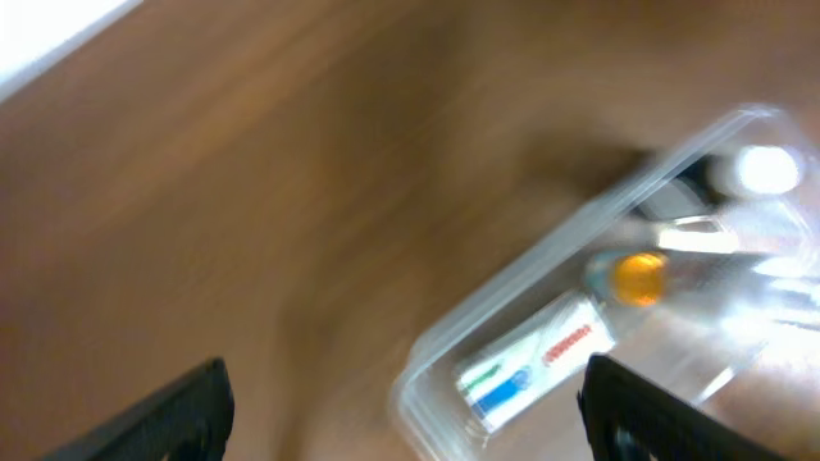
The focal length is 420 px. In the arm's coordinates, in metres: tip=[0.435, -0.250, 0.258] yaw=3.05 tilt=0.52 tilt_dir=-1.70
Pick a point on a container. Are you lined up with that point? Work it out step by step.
Container: at (687, 352)
Spot straight below the gripper: (402, 288)
Gap right in the image ≈ 0.256 m
Gap up in the image ≈ -0.055 m
Image right, in the arm's axes = (cos(yaw), sin(yaw)) = (cos(3.05), sin(3.05)) = (-0.996, 0.091)
Image up, in the arm's axes = (-sin(yaw), cos(yaw)) = (-0.091, -0.996)
Move = gap right × image right + gap up × image up = 0.256 × (-0.996, 0.091) + (-0.055) × (-0.091, -0.996) = (-0.250, 0.078) m
New position = tip + move = (0.435, -0.250) + (-0.250, 0.078) = (0.185, -0.172) m
Length of the move = √((-0.250)² + 0.078²) = 0.262 m
Lined up (within 0.02 m)? 0.262 ≥ 0.02, so no
